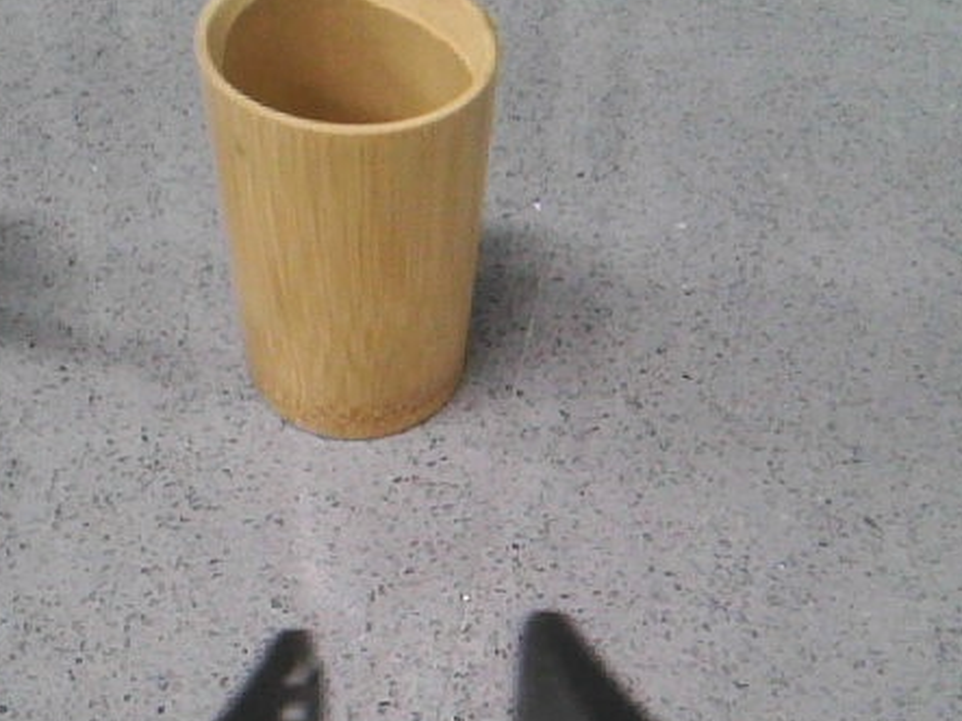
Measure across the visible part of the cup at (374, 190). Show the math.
True span: about 7.4 cm
Endpoints: (225, 215), (484, 173)
Span in pixels = sqrt((484 - 225)^2 + (215 - 173)^2) = 262 px
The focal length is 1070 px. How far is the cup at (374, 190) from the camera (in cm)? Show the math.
Depth = focal length * true span / span in pixels = 1070 * 7.4 / 262 = 30.2 cm
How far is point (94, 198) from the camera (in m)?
0.43
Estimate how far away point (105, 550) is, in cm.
33.5
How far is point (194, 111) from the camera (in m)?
0.47
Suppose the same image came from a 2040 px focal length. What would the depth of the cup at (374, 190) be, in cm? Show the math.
Depth = focal length * true span / span in pixels = 2040 * 7.4 / 262 = 57.6 cm
